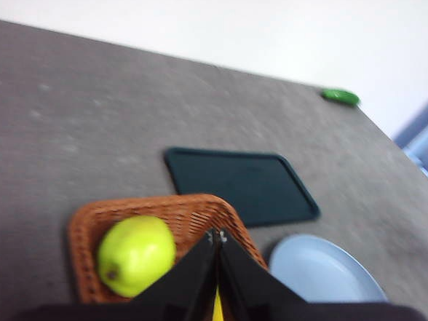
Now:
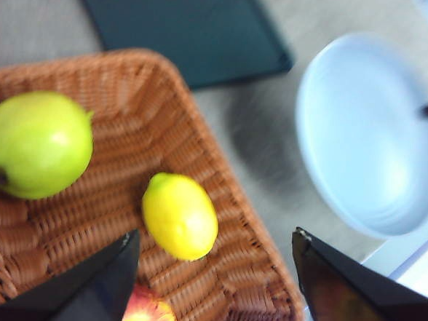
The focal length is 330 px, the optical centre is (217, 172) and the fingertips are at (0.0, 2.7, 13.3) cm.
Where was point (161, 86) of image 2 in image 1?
[223, 218]
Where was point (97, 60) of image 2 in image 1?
[177, 198]
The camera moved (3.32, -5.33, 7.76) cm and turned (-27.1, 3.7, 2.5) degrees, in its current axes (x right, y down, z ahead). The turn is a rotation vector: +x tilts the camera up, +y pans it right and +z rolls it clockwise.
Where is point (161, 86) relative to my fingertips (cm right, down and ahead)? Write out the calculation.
Same point in image 1: (223, 218)
Lens distortion: small
Corrected for the turn = (223, 218) rotated by (27.1, -3.7, -2.5) degrees = (200, 57)
Disparity in x = 200 - 161 = 39 px
Pixels from centre = 200 - 217 = -17 px
Depth = (focal length * move right - pixels from centre * move ahead) / disparity = (330 * 3.32 - (-17) * 7.76) / 39 = (1095.6 - (-131.92)) / 39 = 1227.52 / 39 = 31.5 cm
Right of the camera = (x - centre x) * depth / focal length = (161 - 217) * 31.5 / 330 = -5.3 cm
Down from the camera = (y - centre y) * depth / focal length = (86 - 172) * 31.5 / 330 = -8.2 cm
From the fingertips = (right, down, depth) - fingertips = (-5.3, -8.2, 31.5) - (0.0, 2.7, 13.3) = (-5.3, -10.9, 18.2) cm
If I closed now, would that point be between the fingertips? no
